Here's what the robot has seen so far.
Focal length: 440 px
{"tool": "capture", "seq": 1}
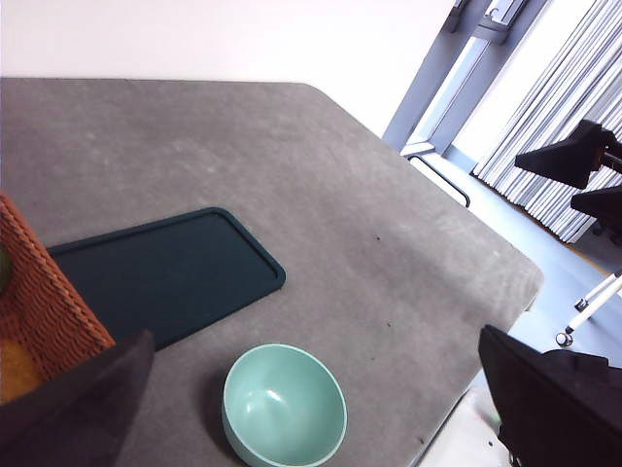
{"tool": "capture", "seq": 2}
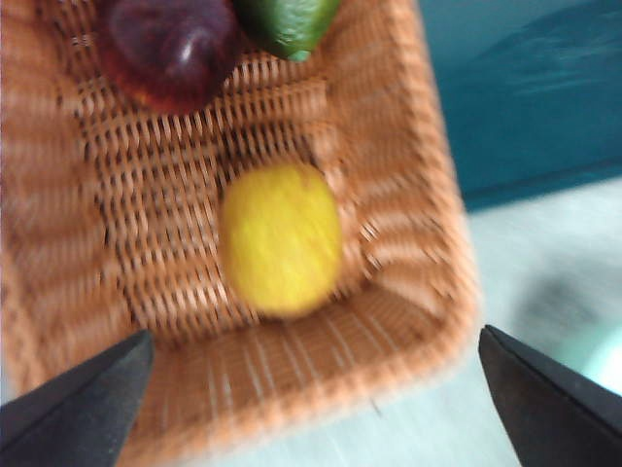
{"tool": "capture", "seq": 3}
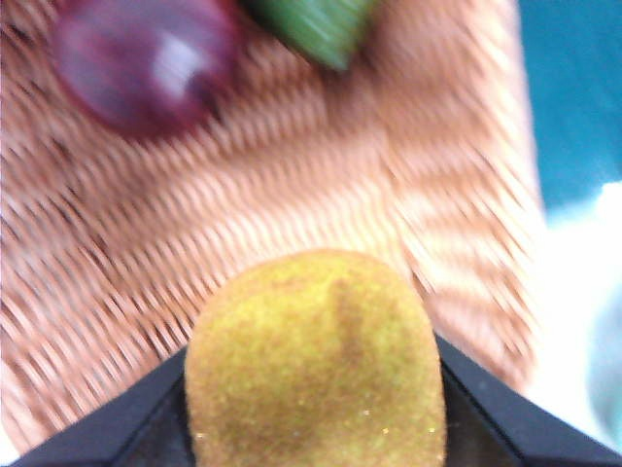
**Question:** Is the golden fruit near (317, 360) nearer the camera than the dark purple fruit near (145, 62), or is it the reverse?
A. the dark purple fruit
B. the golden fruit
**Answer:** B

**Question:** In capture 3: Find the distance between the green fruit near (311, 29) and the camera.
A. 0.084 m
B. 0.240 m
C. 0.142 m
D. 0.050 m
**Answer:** C

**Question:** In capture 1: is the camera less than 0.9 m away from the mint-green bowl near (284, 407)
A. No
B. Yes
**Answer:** B

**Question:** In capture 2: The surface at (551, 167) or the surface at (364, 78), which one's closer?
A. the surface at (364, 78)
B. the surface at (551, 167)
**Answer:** A

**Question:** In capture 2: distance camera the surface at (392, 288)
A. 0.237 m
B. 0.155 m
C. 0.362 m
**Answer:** A

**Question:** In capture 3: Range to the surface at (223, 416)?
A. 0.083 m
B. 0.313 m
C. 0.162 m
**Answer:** A

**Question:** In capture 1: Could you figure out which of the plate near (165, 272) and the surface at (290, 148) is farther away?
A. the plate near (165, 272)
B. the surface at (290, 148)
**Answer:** B

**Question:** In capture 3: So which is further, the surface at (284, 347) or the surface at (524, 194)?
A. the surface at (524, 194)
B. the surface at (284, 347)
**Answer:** A

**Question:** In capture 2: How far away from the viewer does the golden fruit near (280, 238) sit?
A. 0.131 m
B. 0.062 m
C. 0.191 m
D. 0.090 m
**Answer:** C

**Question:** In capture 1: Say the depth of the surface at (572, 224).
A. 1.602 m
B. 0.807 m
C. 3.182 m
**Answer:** C

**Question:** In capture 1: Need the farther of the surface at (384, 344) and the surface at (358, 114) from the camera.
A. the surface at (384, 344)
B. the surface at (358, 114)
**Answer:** B

